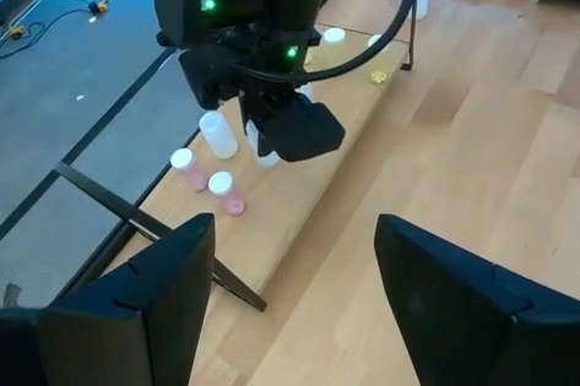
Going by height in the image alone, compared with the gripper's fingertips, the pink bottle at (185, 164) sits higher.
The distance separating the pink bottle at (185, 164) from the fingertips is 0.360 metres.
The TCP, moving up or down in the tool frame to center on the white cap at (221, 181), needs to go 0.104 metres down.
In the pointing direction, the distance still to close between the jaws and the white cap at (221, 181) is 0.302 metres.
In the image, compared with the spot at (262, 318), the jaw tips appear higher.
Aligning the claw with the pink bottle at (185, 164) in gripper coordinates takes 0.095 metres left and 0.095 metres down.
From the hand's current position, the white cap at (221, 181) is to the left.
